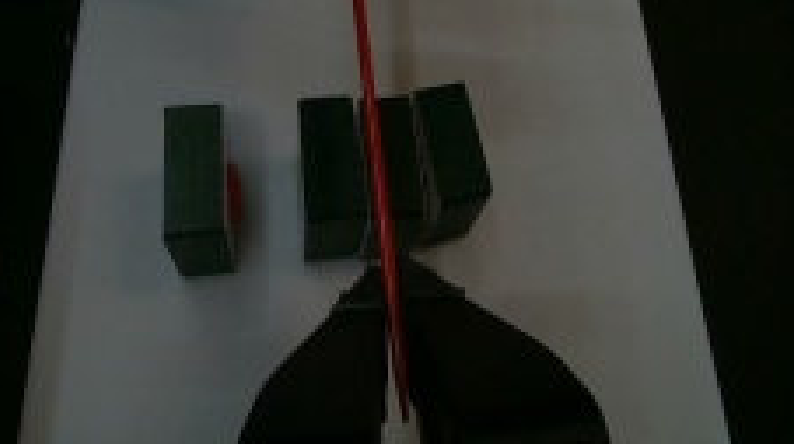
Input: narrower than 3.1 cm, the single block at pixel (194, 183)? True or false?
Output: true
